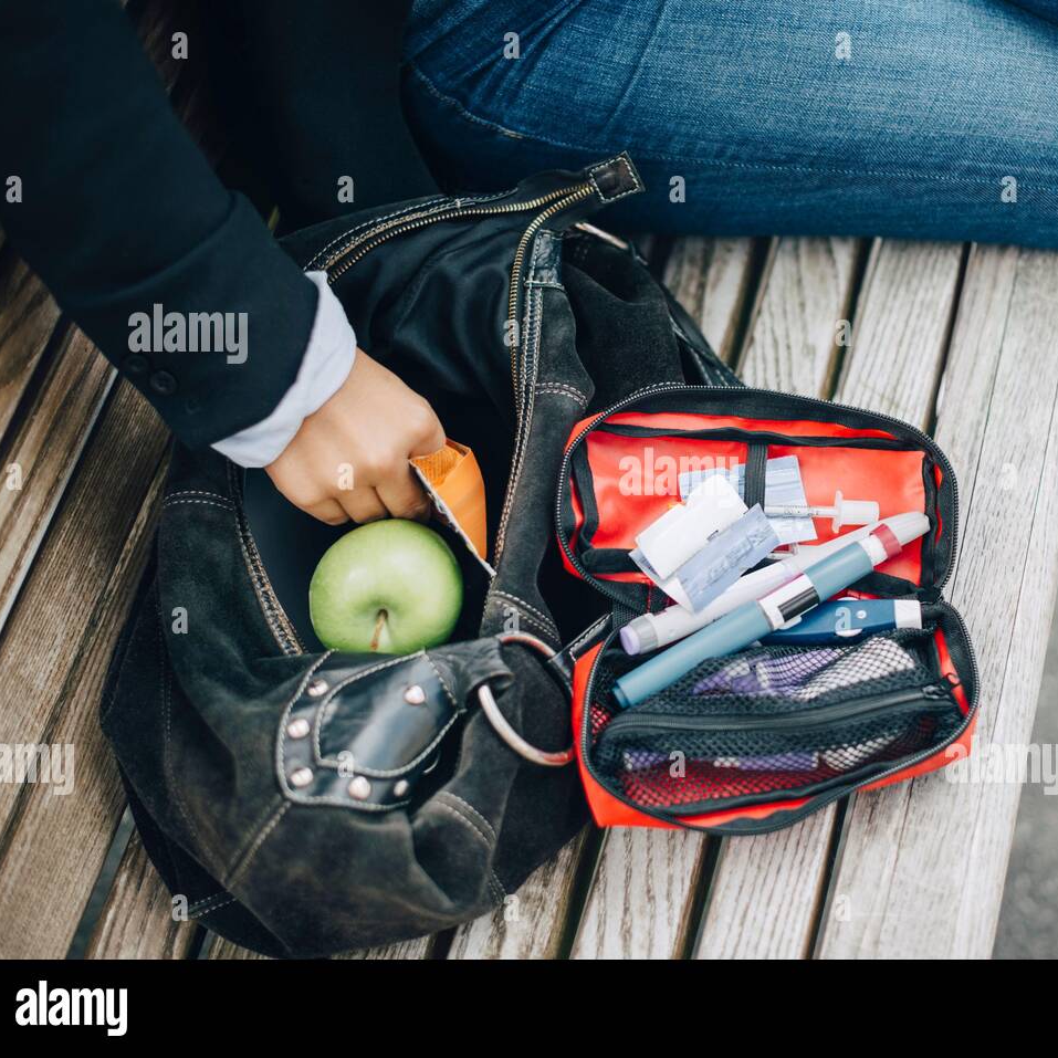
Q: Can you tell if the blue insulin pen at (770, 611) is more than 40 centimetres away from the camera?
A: yes
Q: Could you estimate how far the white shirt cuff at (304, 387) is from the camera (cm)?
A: ~68.6 centimetres
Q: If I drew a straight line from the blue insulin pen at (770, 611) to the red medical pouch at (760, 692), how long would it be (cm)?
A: ~4.4 centimetres
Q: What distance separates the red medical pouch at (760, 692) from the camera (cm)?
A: ~71.4 centimetres
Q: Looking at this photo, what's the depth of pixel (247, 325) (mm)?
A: ~669 millimetres
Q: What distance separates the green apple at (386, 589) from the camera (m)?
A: ~0.722 metres
